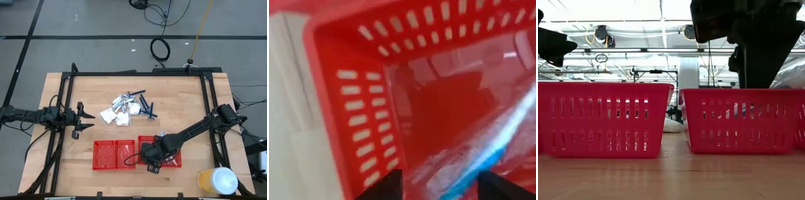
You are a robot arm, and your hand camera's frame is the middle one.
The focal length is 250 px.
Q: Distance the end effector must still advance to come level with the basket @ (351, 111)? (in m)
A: About 0.017 m.
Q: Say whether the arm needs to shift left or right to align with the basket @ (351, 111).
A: Left.
